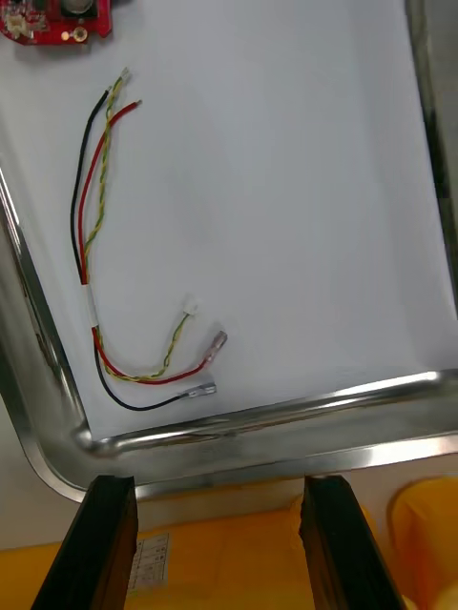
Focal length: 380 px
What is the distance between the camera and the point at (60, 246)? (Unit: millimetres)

approximately 201 millimeters

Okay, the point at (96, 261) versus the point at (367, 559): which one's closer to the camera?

the point at (367, 559)

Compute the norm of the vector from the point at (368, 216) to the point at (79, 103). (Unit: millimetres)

approximately 153 millimeters

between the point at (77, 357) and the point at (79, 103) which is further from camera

the point at (77, 357)

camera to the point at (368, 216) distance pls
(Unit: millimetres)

approximately 183 millimeters

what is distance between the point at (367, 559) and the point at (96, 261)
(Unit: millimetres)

approximately 175 millimeters

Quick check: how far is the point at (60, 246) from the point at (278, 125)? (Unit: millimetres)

approximately 127 millimeters

